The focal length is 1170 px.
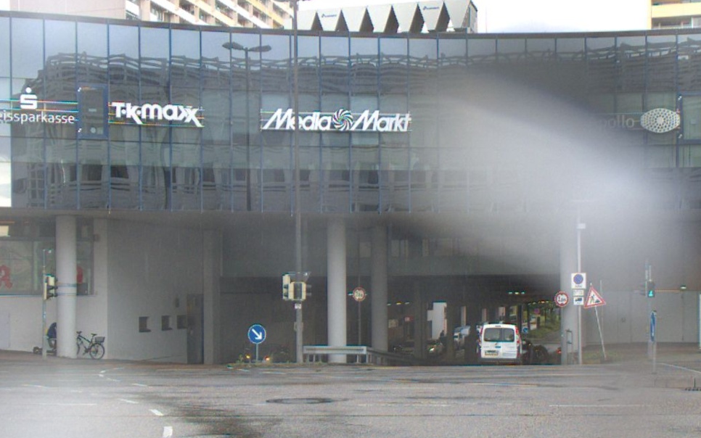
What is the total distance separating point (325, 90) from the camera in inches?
1862

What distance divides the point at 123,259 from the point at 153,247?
312 cm

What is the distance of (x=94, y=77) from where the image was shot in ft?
146

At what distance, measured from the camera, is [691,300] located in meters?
54.6

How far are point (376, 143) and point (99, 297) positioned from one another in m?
13.2

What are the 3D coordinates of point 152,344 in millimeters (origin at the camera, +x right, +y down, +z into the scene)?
(-9078, 5487, 53418)

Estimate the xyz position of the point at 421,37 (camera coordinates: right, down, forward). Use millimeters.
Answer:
(2844, -7007, 48003)

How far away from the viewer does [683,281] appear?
54.6 metres

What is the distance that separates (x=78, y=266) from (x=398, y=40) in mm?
15597

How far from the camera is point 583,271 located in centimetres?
4541

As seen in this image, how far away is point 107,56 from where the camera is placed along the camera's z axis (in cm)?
4476

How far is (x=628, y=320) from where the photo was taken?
55.2 meters

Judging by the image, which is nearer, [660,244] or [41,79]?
[41,79]

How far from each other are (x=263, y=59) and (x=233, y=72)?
1304mm

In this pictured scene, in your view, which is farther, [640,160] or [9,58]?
[640,160]

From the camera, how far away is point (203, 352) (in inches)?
2338

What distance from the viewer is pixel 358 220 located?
173 feet

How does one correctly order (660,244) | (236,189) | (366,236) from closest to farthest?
(236,189)
(660,244)
(366,236)

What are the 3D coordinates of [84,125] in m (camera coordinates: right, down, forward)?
(-10.04, -3.36, 44.20)

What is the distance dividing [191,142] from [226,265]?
15.2 metres

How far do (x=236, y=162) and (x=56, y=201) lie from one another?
23.7 feet

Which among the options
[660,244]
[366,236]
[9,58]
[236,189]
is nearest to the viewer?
[9,58]

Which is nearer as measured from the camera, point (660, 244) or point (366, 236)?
point (660, 244)
